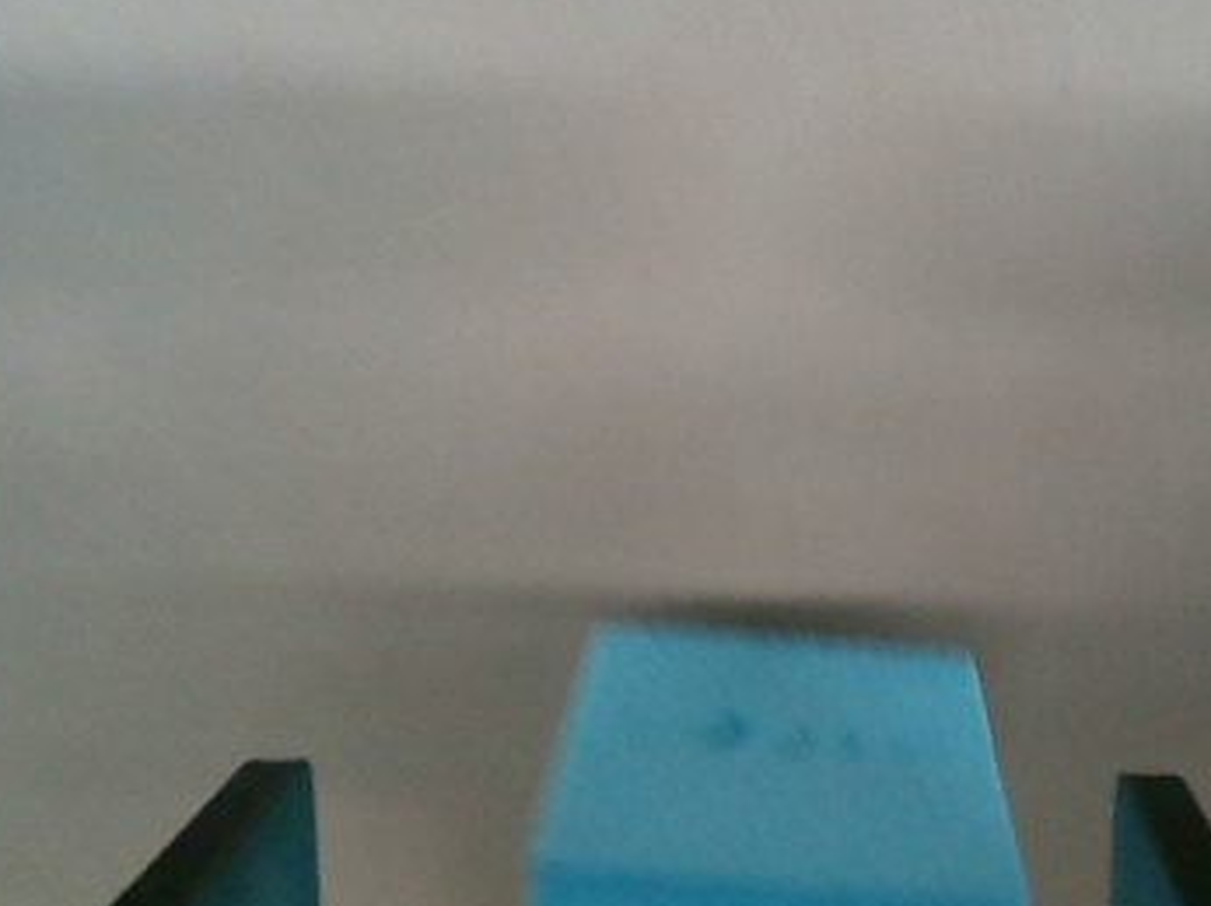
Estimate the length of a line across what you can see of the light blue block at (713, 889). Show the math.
Real size: about 5.9 cm
Opposite edges: (530, 887), (1027, 895)
Apparent size = sqrt((1027 - 530)^2 + (895 - 887)^2) = 497 px
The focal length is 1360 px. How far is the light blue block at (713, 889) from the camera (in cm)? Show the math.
Depth = focal length * real size / apparent size = 1360 * 5.9 / 497 = 16.1 cm
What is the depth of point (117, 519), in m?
0.207
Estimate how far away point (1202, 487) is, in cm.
20.5
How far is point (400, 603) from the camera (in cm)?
21.1
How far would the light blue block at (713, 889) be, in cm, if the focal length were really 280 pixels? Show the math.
Depth = focal length * real size / apparent size = 280 * 5.9 / 497 = 3.3 cm
